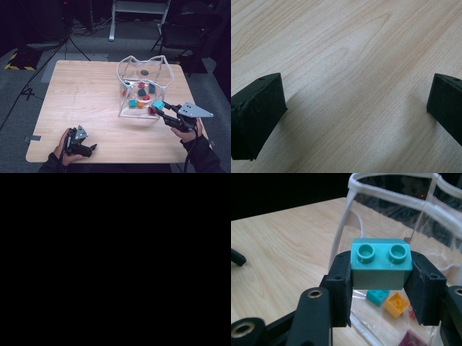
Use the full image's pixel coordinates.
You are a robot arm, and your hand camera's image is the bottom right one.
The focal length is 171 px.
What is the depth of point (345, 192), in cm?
170.2
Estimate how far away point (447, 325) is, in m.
0.069
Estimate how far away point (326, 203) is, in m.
0.670
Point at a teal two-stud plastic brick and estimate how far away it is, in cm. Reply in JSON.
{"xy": [380, 264], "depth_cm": 9.0}
